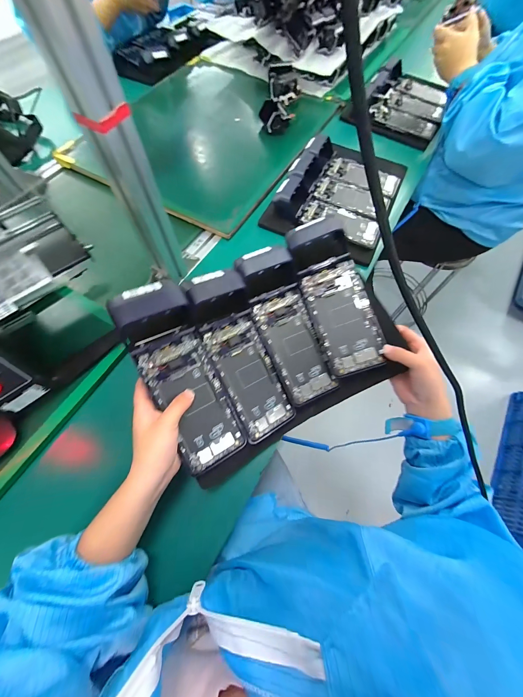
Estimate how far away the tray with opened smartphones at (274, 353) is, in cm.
34.2
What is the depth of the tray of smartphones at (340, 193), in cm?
56.7
